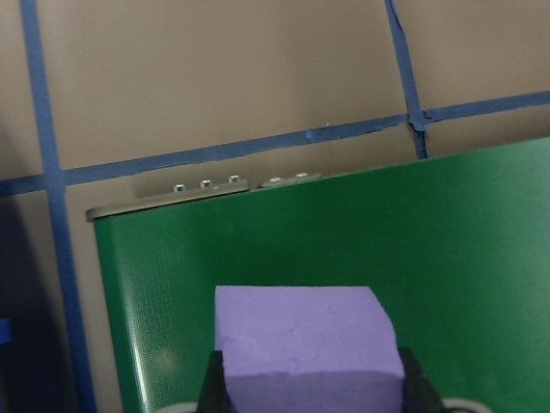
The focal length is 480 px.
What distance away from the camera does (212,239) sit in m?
0.232

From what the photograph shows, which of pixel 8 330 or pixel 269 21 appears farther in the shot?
pixel 269 21

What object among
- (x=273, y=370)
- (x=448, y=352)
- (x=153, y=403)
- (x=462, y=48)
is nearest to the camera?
(x=273, y=370)

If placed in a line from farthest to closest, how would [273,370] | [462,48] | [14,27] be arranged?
[462,48]
[14,27]
[273,370]

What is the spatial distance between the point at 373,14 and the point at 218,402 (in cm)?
29.4

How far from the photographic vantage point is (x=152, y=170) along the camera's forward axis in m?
0.303

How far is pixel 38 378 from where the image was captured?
27.9cm

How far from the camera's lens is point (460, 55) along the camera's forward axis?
0.340 m

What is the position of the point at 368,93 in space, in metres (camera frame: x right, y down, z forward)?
(0.064, -0.077, 0.328)

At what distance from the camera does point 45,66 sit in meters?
0.301

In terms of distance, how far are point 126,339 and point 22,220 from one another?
119 mm

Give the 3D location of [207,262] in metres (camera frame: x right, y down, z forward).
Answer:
(-0.033, 0.027, 0.230)

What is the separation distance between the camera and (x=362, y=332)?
0.480ft

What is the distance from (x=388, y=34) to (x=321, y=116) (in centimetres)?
7.8

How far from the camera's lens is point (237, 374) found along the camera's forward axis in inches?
5.14

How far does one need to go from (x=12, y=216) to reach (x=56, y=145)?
0.163 ft

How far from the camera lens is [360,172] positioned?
9.78 inches

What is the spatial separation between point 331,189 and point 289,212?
25 millimetres

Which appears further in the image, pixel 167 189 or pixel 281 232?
pixel 167 189

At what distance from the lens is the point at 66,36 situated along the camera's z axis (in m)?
0.305

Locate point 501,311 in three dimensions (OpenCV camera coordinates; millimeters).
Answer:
(117, 54, 248)

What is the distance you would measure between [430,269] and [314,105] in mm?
136

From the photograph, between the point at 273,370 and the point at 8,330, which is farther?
the point at 8,330
